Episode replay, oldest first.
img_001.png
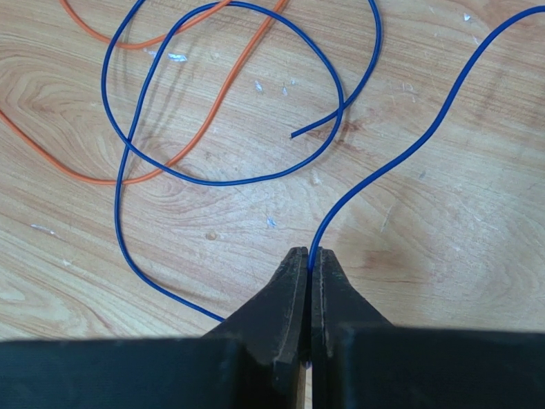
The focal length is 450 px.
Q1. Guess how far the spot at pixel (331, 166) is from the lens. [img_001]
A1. approx. 17.6 centimetres

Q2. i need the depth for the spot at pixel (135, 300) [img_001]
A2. approx. 20.6 centimetres

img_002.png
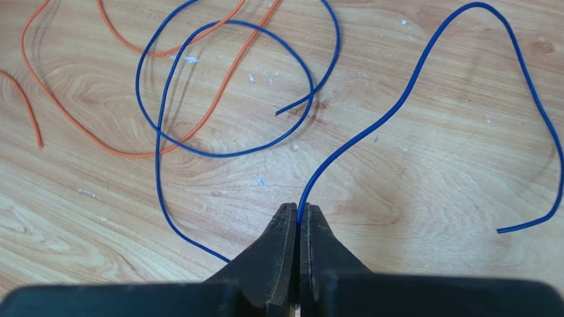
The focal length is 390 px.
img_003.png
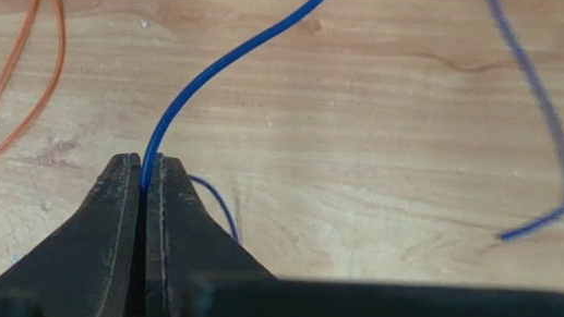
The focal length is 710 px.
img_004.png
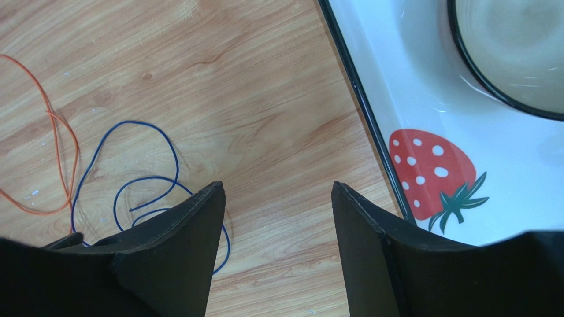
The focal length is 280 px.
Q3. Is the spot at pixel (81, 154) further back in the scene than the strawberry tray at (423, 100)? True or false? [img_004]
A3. true

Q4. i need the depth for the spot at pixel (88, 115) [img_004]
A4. approx. 26.0 centimetres

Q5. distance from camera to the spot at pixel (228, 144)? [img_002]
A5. approx. 21.6 centimetres

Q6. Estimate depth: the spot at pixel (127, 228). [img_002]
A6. approx. 23.2 centimetres

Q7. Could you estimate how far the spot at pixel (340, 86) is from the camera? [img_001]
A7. approx. 17.2 centimetres

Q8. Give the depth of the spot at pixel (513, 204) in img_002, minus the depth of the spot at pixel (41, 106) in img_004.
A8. -9.2 centimetres

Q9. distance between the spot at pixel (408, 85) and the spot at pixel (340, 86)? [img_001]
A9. approx. 2.6 centimetres

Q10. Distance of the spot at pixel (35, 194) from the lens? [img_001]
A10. approx. 21.6 centimetres

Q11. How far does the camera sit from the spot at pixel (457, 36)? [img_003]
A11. approx. 28.1 centimetres

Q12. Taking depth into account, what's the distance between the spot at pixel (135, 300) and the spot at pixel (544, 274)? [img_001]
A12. approx. 17.1 centimetres

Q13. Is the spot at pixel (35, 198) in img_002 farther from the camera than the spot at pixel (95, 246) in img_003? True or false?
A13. true

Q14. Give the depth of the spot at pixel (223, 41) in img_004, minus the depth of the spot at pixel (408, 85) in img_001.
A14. 6.1 centimetres

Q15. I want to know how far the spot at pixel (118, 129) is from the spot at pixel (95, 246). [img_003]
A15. approx. 18.6 centimetres

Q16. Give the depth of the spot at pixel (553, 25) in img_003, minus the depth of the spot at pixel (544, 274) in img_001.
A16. 12.7 centimetres

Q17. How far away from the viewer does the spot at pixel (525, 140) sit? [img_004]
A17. approx. 19.6 centimetres

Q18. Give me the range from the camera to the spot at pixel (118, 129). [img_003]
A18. approx. 27.3 centimetres

